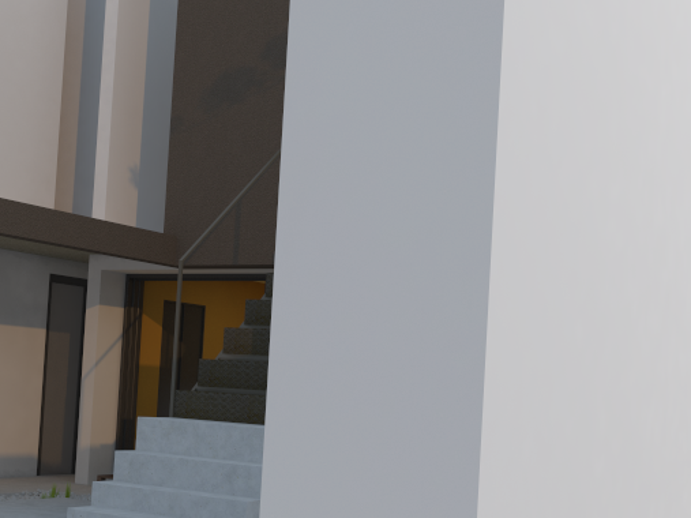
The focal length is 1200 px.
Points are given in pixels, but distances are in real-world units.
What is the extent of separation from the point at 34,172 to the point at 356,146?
385 inches

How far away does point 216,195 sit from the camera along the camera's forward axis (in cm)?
1035

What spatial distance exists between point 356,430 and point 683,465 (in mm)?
1446

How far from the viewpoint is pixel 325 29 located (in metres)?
2.53

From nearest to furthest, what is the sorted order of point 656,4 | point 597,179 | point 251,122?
point 597,179 < point 656,4 < point 251,122

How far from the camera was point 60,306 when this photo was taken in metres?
12.1

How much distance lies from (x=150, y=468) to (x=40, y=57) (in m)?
5.90

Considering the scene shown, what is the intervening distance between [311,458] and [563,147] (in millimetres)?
850

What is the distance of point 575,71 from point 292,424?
3.22 feet

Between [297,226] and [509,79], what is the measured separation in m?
0.52

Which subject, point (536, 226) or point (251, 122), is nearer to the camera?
point (536, 226)

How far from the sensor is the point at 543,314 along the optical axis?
99.0 inches

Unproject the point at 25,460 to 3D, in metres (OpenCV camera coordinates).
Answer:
(-3.14, 1.97, 11.52)

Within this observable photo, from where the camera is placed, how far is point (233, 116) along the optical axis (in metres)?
10.4

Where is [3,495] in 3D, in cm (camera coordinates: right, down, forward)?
(-285, 196, 975)

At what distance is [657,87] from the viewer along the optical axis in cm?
320

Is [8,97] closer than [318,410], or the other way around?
[318,410]

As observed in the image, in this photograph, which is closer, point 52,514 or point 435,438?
point 435,438

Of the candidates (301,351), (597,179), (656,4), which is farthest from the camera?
(656,4)

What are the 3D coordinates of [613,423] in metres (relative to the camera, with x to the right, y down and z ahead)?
(0.64, 0.40, 2.92)

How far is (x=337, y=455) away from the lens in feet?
7.86

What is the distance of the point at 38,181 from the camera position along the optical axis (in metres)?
11.8

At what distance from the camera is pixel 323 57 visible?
2.53 m
